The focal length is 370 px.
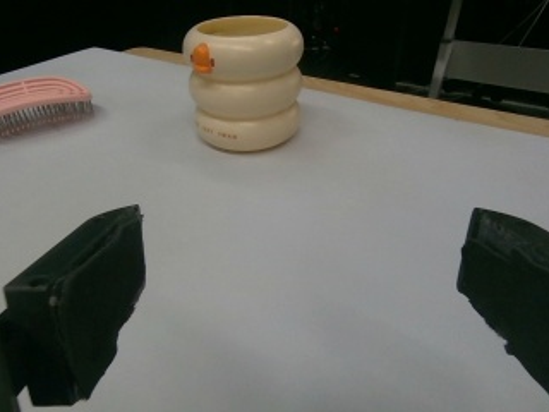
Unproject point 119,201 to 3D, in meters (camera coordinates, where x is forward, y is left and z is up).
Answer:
(0.281, 0.119, 0.003)

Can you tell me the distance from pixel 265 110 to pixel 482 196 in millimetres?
181

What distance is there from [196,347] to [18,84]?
1.208 feet

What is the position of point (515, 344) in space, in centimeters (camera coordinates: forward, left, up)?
(7.6, -4.9, -2.8)

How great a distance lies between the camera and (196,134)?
370 mm

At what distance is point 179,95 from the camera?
1.493 feet

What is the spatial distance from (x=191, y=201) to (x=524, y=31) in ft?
5.845

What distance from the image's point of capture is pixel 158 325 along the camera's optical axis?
0.639ft

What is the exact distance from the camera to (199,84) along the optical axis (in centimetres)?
30.9

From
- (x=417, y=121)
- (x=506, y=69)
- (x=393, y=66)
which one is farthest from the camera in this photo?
(x=393, y=66)

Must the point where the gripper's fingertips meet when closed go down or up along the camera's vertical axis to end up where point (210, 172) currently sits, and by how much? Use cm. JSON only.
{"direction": "up", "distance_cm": 3.5}

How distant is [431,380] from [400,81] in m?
1.738

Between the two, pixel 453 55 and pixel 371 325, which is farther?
pixel 453 55

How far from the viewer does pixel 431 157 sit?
32.9 centimetres

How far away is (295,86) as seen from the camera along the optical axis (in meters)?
0.323

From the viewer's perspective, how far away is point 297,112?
0.347m

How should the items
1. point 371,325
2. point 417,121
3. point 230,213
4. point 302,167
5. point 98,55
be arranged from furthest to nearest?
point 98,55
point 417,121
point 302,167
point 230,213
point 371,325

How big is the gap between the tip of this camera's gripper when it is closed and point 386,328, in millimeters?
111

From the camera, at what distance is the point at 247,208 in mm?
273

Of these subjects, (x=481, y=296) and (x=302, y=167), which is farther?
(x=302, y=167)

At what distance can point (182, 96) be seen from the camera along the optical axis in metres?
0.451

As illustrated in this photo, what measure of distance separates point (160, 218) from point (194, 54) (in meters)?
0.132

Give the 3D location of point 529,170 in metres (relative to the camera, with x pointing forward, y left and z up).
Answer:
(0.307, -0.207, 0.029)

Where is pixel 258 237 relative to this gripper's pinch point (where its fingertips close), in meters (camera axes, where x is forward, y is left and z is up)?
(0.136, 0.016, -0.015)

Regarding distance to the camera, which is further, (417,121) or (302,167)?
(417,121)

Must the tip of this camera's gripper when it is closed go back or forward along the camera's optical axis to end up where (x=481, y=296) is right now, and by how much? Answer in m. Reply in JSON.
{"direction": "back", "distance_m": 0.027}

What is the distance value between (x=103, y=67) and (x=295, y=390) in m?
0.545
